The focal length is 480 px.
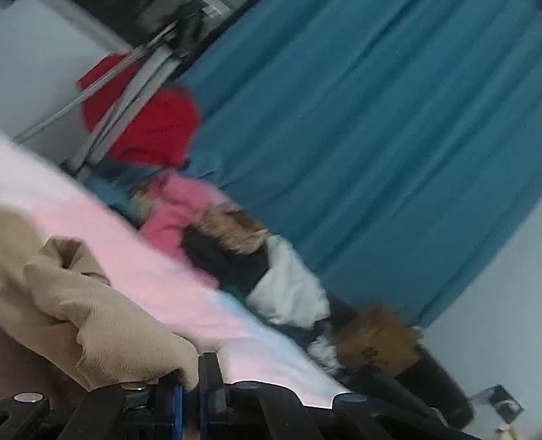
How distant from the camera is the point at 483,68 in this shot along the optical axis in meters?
1.942

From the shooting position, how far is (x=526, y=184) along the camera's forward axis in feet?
7.362

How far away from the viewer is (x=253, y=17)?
5.222ft

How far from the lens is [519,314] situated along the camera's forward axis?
198.2 cm

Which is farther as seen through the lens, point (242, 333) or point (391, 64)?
point (391, 64)

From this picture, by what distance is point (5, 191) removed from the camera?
19.39 inches

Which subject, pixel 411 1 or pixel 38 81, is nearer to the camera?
pixel 38 81

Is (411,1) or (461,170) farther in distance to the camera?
(461,170)

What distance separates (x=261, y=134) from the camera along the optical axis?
5.808 ft

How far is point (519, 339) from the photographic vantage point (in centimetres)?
189.7

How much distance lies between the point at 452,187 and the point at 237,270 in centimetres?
120.5

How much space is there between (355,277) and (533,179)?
112.4cm

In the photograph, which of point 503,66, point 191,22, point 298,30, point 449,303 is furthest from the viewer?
point 449,303

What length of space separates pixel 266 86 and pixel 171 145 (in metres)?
0.505

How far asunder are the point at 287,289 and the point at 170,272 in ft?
2.534

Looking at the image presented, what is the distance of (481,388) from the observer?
189.0cm

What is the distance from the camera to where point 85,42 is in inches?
60.62

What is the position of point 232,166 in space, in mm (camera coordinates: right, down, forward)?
(-140, -197, 1776)

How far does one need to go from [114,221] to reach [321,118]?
51.23 inches

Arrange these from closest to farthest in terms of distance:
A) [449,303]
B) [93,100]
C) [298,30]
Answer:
[93,100], [298,30], [449,303]

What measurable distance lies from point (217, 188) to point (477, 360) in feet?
4.591

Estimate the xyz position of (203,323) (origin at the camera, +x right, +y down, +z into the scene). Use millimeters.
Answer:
(-93, 145, 658)

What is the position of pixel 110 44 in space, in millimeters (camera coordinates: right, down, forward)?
(-550, -637, 1565)
